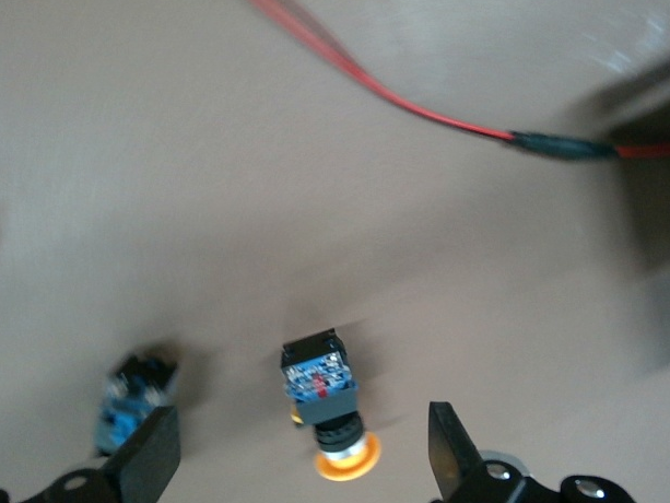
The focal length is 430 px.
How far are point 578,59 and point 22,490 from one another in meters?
0.404

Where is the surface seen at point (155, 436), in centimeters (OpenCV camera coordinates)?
(-5.5, 5.7, 12.9)

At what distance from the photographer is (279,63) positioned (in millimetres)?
207

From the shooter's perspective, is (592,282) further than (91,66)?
Yes

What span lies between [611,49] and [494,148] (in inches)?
3.00

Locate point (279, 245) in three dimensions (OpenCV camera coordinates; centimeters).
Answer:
(-3.0, -0.3, 23.1)

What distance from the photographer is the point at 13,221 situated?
0.215 metres

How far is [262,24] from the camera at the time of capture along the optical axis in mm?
201

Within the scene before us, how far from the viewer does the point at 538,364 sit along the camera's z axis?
0.872 ft

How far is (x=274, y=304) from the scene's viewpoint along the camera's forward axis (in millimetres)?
240

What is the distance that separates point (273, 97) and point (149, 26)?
0.065m

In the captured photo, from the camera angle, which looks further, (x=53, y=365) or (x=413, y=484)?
(x=413, y=484)

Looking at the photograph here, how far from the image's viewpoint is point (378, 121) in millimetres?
218

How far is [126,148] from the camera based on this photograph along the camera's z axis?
0.211 m

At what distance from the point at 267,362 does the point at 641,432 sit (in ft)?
0.851

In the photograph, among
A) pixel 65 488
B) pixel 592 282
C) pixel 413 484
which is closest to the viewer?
pixel 65 488

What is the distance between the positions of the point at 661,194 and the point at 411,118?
15.4cm

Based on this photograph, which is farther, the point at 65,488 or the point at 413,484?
the point at 413,484

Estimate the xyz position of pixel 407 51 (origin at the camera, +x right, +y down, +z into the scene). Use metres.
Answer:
(0.036, -0.099, 0.210)

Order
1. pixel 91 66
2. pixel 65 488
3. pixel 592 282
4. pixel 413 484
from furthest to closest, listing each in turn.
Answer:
pixel 413 484, pixel 592 282, pixel 91 66, pixel 65 488

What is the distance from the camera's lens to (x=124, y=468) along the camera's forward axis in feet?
0.370

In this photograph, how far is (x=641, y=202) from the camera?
0.243 meters

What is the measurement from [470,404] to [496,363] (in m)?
0.032
